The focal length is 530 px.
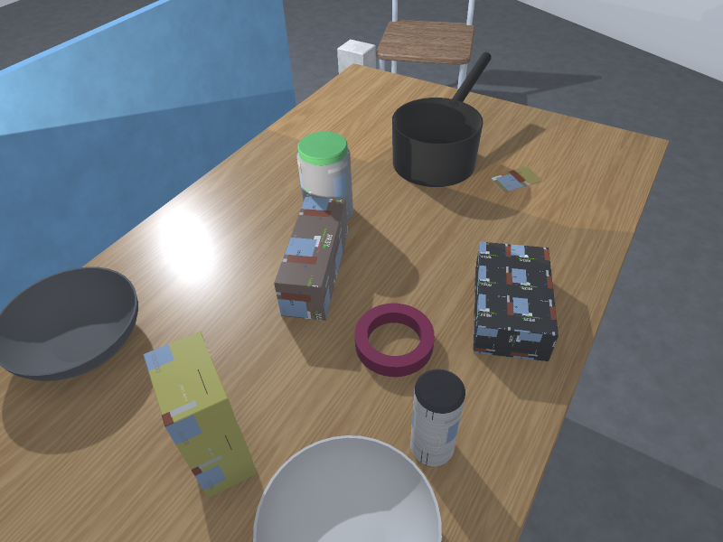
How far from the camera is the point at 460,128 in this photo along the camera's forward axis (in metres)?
1.080

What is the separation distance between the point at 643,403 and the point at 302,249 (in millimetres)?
1412

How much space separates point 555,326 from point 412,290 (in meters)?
0.223

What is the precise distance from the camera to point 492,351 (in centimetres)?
73.8

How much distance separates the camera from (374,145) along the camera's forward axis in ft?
3.669

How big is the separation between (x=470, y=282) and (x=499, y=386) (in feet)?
0.621

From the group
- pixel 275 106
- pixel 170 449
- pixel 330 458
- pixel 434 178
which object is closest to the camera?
pixel 330 458

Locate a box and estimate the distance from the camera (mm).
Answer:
[312,259], 781 mm

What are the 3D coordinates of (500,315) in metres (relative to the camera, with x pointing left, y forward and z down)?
(-0.186, 0.716, 0.060)

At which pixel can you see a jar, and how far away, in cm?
(325, 167), 84.7 cm

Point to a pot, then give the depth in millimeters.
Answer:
(438,128), 1104 millimeters

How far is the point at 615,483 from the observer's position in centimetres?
152.6

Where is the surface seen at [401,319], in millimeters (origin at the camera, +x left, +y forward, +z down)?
(-59, 779, 71)

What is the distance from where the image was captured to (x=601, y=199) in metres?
0.974

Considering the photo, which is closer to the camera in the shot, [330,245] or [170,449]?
[170,449]

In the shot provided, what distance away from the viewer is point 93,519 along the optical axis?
23.79 inches

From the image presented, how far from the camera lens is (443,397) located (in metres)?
0.549

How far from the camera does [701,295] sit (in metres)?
2.002

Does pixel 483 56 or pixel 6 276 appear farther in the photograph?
pixel 483 56

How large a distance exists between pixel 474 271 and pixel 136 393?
53.0cm
